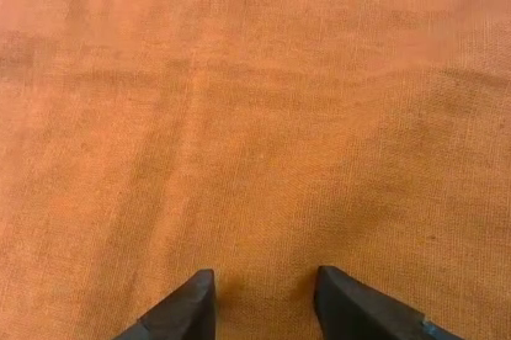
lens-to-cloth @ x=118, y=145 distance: 13.7 centimetres
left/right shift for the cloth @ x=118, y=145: 4.9 centimetres to the left
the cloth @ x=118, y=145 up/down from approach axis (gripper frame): 3.4 centimetres up
